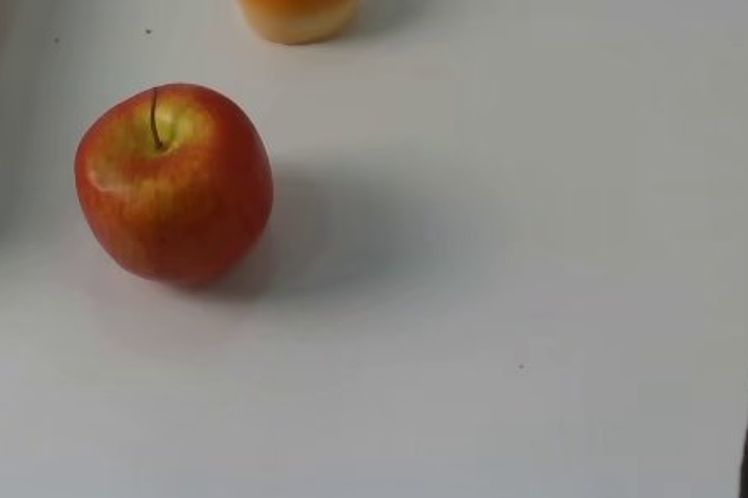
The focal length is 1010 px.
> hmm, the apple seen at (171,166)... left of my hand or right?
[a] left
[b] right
a
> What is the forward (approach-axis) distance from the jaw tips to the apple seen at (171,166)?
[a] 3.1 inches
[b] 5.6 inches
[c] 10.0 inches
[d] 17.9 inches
c
